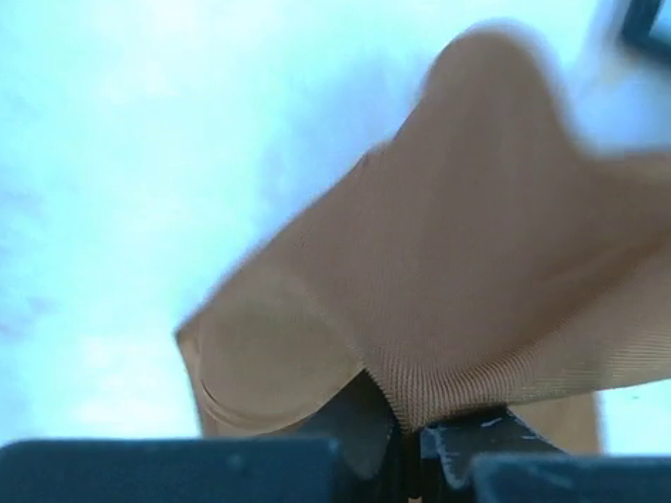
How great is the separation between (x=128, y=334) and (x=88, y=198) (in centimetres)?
6.6

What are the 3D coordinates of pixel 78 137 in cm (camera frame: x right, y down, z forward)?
(-11.8, -5.4, 30.5)

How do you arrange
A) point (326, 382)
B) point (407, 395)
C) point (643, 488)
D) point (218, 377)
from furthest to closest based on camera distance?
1. point (218, 377)
2. point (326, 382)
3. point (407, 395)
4. point (643, 488)

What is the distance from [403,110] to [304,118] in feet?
0.16

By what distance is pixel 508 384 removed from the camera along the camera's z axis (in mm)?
103

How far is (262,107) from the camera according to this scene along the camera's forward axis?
0.30 metres

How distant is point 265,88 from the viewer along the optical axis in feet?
1.00

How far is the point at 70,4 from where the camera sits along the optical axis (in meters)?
0.31

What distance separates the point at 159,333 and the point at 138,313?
1.4 centimetres

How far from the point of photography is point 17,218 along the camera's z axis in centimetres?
30.5

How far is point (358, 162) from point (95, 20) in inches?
5.56

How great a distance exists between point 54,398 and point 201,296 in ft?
0.27

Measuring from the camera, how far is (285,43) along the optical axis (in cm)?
30.5

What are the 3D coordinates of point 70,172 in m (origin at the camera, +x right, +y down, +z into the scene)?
(-0.122, -0.037, 0.305)

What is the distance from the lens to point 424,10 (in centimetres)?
30.4

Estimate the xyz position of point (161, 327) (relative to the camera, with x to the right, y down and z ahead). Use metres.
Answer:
(-0.080, 0.036, 0.301)

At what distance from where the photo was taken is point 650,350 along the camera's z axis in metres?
0.13

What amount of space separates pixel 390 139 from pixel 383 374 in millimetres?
199

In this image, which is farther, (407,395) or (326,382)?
(326,382)

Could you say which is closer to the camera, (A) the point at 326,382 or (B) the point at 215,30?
(A) the point at 326,382

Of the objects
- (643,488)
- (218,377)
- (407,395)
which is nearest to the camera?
(643,488)

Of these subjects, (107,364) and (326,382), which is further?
(107,364)

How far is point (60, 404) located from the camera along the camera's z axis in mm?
301
